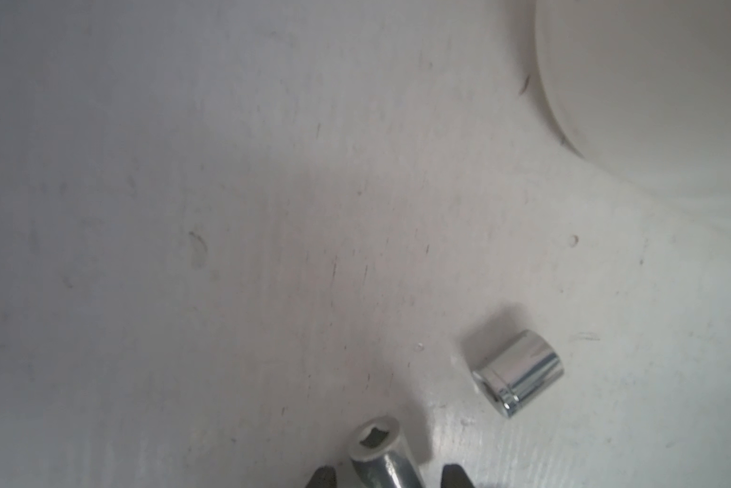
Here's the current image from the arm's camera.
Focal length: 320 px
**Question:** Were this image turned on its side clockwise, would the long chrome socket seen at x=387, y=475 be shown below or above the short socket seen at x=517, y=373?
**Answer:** Above

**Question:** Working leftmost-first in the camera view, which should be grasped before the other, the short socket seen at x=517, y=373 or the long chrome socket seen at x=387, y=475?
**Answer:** The long chrome socket

